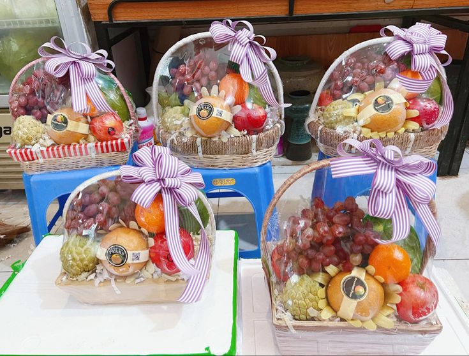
Tell me the distance from the viewpoint to the bunch of red grapes at pixel x=324, y=238. A rough figure will do.
The bunch of red grapes at pixel x=324, y=238 sits about 112 cm away.

How far into the scene is the orange fruit at pixel x=362, y=305, counting from the camera? A rough figure will do.
Roughly 106 cm from the viewpoint.

what depth is the purple striped ribbon bow at pixel x=173, y=194 at
A rough figure will do.
Approximately 116 cm.

Checking: how far is the surface at x=320, y=298 from my camera right now? A rough figure will do.
Close to 110 cm.

How far away does the surface at x=340, y=302 sit from the point where this was shot? A rough figure will do.
The surface at x=340, y=302 sits about 108 cm away.

Is the surface at x=392, y=270 less than 240 cm away from where the picture was taken?
yes

